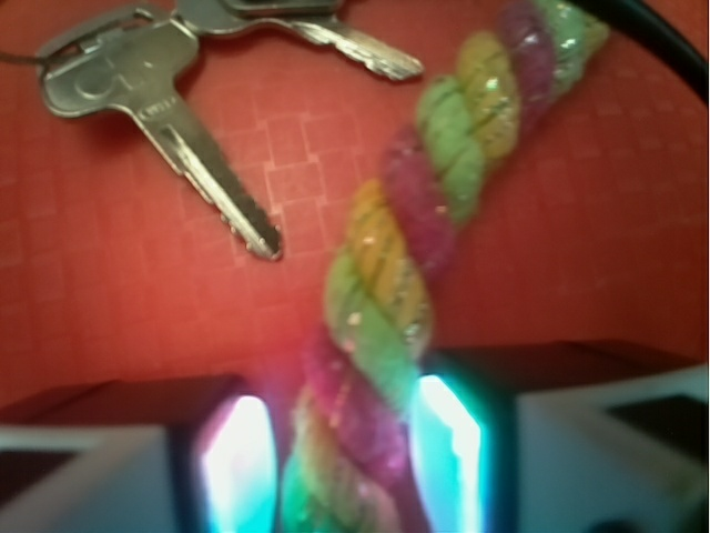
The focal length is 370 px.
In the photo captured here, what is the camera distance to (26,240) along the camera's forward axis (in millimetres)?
66

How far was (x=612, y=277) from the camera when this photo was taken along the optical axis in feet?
0.230

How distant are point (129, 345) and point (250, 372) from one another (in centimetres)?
2.3

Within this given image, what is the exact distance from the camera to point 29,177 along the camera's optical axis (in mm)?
67

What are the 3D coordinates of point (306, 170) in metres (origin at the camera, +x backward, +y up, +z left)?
(-0.069, 0.019, 0.006)

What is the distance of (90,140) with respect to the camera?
0.068 meters

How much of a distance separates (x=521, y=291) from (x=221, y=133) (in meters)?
0.065

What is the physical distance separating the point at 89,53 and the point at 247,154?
36mm

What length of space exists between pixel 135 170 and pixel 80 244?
0.69 inches

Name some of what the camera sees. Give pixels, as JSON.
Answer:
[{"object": "rope", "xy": [387, 289]}]

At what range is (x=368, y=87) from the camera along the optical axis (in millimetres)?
71

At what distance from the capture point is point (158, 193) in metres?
0.068

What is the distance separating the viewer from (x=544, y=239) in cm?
7.0

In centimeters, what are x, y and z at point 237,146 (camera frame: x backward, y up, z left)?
(-6.9, 2.4, 1.9)

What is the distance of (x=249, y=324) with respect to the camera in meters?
0.067
